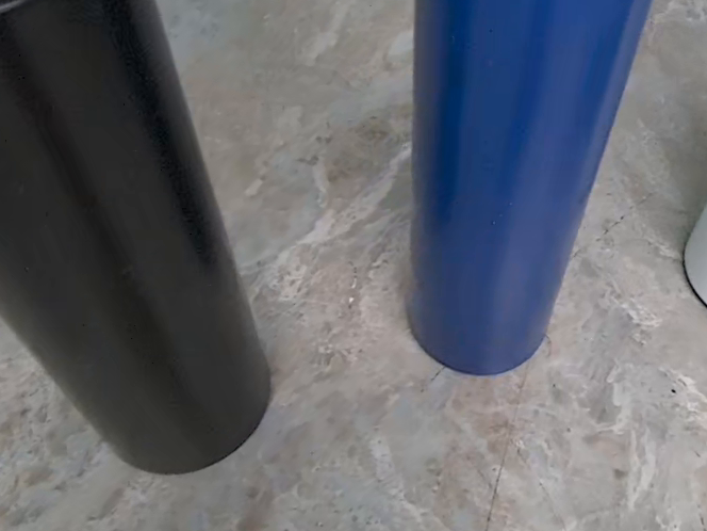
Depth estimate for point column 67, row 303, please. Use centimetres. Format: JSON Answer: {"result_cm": 19.9}
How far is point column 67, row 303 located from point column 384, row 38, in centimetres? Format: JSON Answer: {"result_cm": 27.7}
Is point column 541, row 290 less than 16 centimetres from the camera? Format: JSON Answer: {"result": false}
